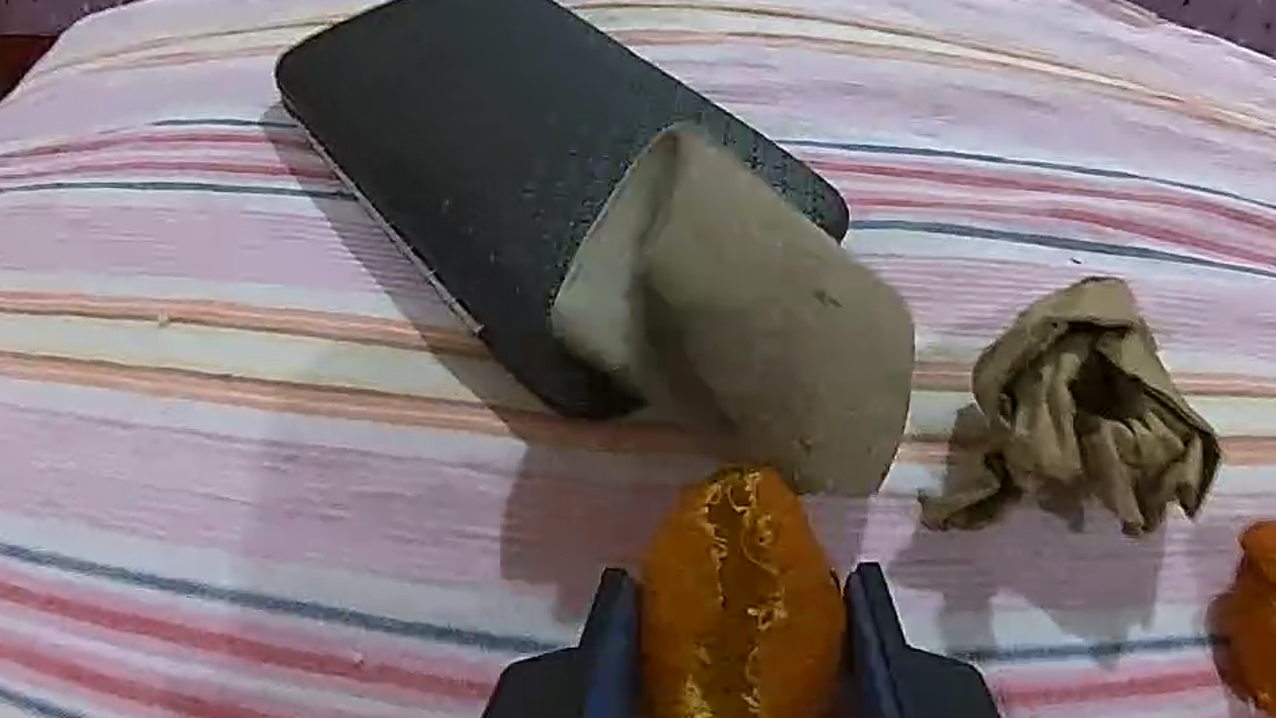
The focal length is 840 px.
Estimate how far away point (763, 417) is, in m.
0.12
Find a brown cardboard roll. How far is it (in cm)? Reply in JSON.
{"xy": [779, 354], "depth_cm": 12.2}
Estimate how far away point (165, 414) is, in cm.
13.9
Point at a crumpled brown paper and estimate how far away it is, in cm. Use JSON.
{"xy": [1076, 422], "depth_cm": 13.0}
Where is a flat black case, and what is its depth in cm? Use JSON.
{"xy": [494, 165], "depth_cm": 17.5}
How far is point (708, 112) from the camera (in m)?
0.19
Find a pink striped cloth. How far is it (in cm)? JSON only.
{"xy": [61, 503], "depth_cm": 12.2}
